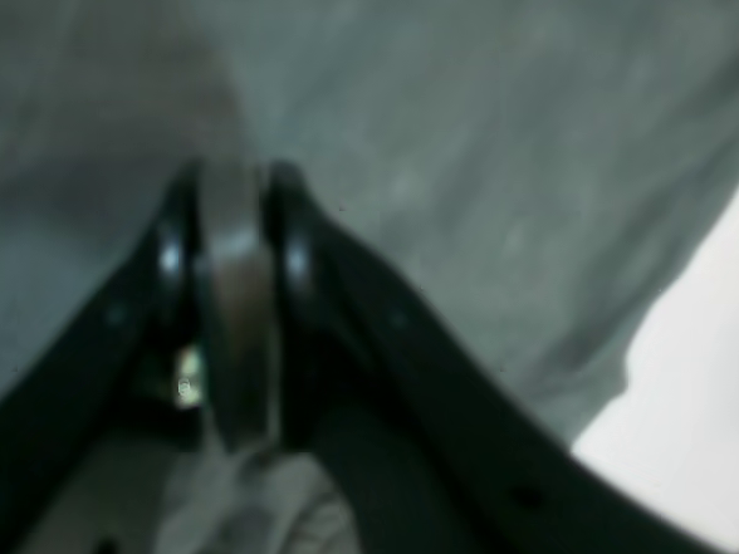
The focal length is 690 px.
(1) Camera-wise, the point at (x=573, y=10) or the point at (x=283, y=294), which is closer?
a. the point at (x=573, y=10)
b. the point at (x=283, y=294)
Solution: b. the point at (x=283, y=294)
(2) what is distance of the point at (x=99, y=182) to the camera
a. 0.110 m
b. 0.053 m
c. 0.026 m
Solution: a. 0.110 m
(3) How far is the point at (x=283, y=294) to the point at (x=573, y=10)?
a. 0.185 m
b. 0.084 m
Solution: b. 0.084 m
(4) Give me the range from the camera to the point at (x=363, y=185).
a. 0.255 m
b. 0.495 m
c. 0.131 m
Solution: c. 0.131 m
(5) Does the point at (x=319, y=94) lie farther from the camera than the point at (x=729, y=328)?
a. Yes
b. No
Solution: b. No
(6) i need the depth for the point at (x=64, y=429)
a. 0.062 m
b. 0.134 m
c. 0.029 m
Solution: a. 0.062 m
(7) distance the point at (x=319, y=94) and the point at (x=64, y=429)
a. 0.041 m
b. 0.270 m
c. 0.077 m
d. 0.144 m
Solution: c. 0.077 m
